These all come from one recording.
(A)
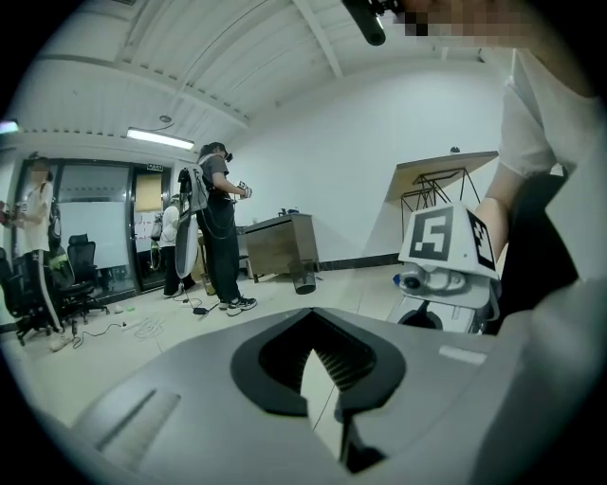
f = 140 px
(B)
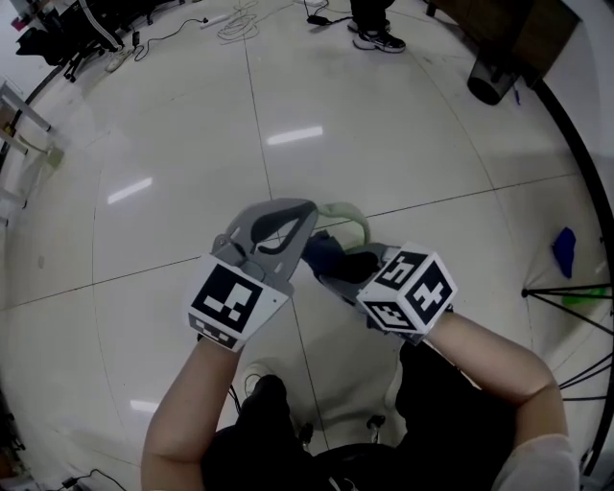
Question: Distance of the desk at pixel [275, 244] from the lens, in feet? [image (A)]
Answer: 5.1

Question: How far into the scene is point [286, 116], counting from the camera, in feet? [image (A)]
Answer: 6.0

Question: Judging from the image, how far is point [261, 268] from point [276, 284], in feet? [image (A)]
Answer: 0.9

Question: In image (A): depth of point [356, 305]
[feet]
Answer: 2.7

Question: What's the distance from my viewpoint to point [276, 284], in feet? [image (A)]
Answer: 5.2

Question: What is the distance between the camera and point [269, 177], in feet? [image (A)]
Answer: 6.8

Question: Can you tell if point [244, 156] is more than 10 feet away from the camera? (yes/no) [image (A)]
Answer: no

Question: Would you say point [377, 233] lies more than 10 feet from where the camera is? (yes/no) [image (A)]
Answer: no

